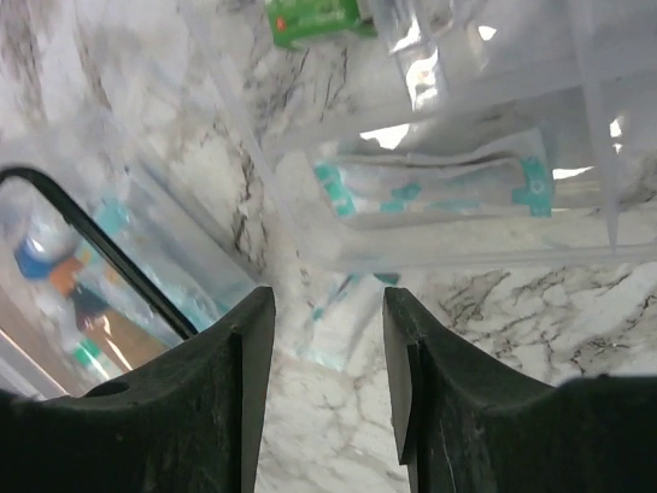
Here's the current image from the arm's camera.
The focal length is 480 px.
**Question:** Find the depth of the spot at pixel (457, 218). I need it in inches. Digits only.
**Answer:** 7.3

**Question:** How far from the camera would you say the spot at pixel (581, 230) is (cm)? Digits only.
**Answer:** 16.3

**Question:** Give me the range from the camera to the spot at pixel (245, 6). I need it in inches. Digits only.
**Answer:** 7.0

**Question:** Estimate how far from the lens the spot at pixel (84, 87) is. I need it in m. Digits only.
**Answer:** 0.250

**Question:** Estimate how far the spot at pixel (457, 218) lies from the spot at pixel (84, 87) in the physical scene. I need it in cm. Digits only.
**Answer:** 20.3

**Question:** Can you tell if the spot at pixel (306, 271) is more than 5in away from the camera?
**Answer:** Yes.

